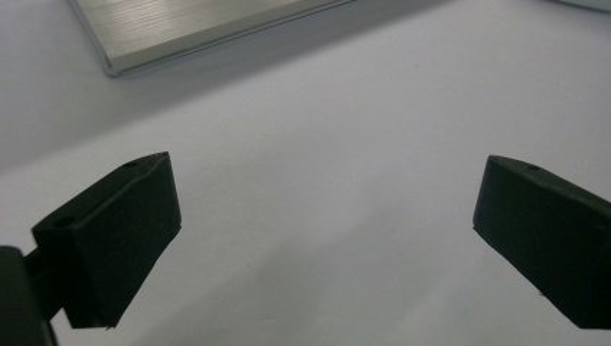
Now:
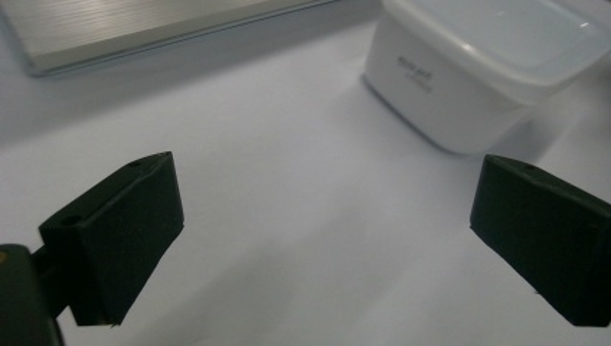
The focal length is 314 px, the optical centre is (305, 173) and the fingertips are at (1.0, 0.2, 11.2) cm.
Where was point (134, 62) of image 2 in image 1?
[195, 60]
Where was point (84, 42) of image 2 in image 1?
[152, 43]
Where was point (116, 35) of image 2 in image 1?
[179, 35]
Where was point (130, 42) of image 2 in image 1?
[191, 41]
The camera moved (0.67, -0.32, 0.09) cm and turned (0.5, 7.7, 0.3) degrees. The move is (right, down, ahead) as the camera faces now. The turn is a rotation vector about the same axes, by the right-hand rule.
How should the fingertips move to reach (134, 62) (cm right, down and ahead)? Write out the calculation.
Same point in image 1: (195, 60)
Lens distortion: small
Without the rotation = (195, 60) rotated by (-0.5, -7.7, -0.3) degrees = (145, 57)
Shift in x = 145 - 134 = 11 px
Pixels from centre = 145 - 305 = -160 px
Depth = (focal length · move right - pixels from centre · move ahead) / shift = (314 · 0.67 - (-160) · 0.09) / 11 = (210.38 - (-14.4)) / 11 = 224.78 / 11 = 20.4 cm
Right of the camera = (x - centre x) · depth / focal length = (134 - 305) · 20.4 / 314 = -11.1 cm
Down from the camera = (y - centre y) · depth / focal length = (62 - 173) · 20.4 / 314 = -7.2 cm
Offset = (right, down, depth) - fingertips = (-11.1, -7.2, 20.4) - (1.0, 0.2, 11.2) = (-12.1, -7.4, 9.2) cm
Between the fingers? no
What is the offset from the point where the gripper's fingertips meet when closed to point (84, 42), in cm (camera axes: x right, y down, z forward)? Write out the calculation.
Same point in image 1: (152, 43)
Lens distortion: small
Without the rotation = (152, 43) rotated by (-0.5, -7.7, -0.3) degrees = (96, 37)
Shift in x = 96 - 84 = 12 px
Pixels from centre = 96 - 305 = -209 px
Depth = (focal length · move right - pixels from centre · move ahead) / shift = (314 · 0.67 - (-209) · 0.09) / 12 = (210.38 - (-18.81)) / 12 = 229.19 / 12 = 19.1 cm
Right of the camera ≈ -13.6 cm
Down from the camera ≈ -8.1 cm
Offset = (right, down, depth) - fingertips = (-13.6, -8.1, 19.1) - (1.0, 0.2, 11.2) = (-14.6, -8.3, 7.9) cm
Between the fingers? no
